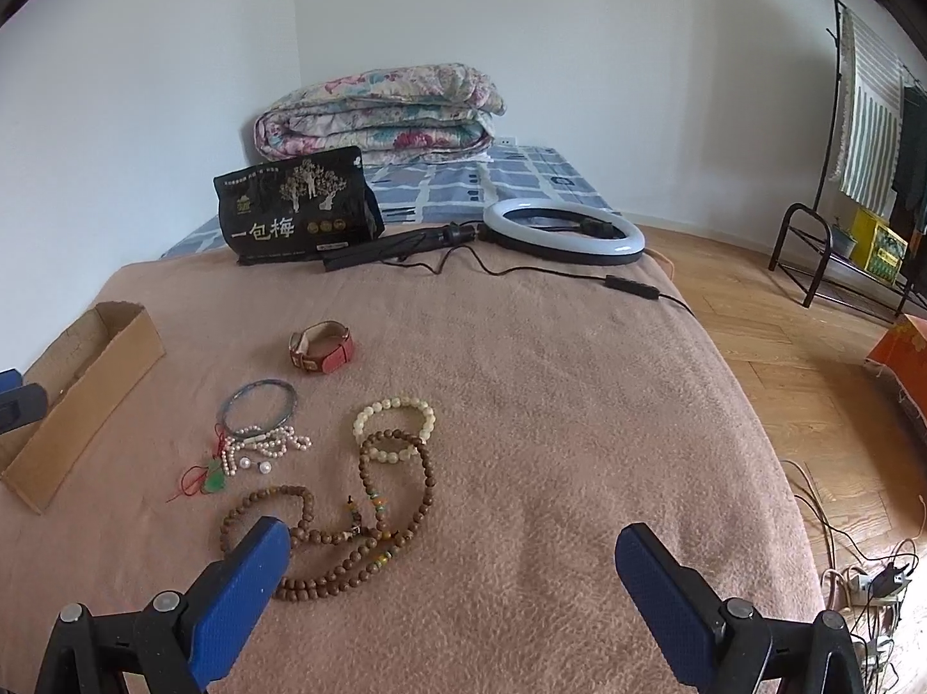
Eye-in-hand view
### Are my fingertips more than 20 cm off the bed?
No.

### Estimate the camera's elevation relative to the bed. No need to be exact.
The camera is 22 cm above the bed.

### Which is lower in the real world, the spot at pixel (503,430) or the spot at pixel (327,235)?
The one that's lower is the spot at pixel (503,430).

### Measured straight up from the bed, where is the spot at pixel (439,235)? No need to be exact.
The spot at pixel (439,235) is 2 cm above the bed.

